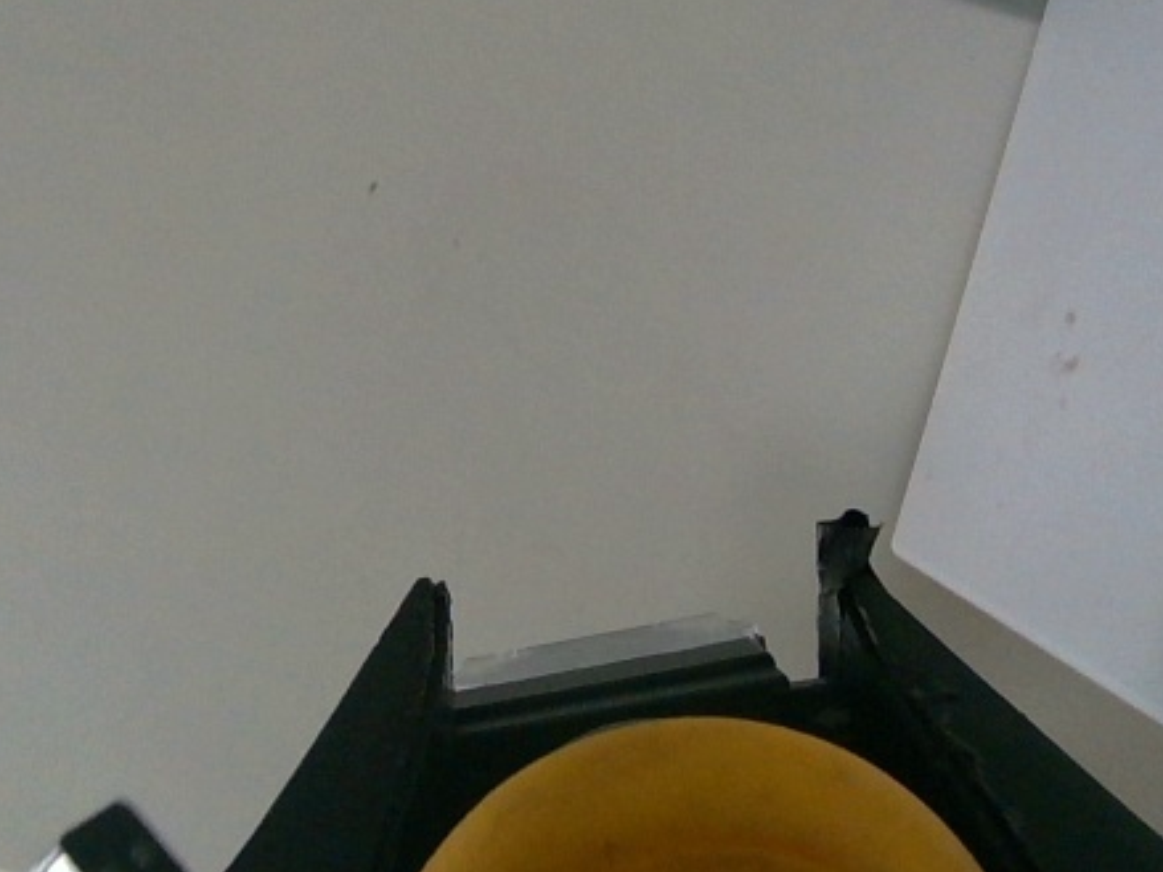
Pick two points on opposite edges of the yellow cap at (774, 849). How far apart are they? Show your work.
Actual size: about 3.3 cm
Opposite edges: (438, 849), (965, 849)
Size in the image = 965 - 438 = 527 px
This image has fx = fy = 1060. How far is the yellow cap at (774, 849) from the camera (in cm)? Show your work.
Distance = focal length * actual size / size in the image = 1060 * 3.3 / 527 = 6.6 cm
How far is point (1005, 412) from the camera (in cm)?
63.5
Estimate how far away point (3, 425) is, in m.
0.69
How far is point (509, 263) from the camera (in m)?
0.70
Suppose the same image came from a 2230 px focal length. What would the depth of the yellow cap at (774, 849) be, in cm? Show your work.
Distance = focal length * actual size / size in the image = 2230 * 3.3 / 527 = 14.0 cm
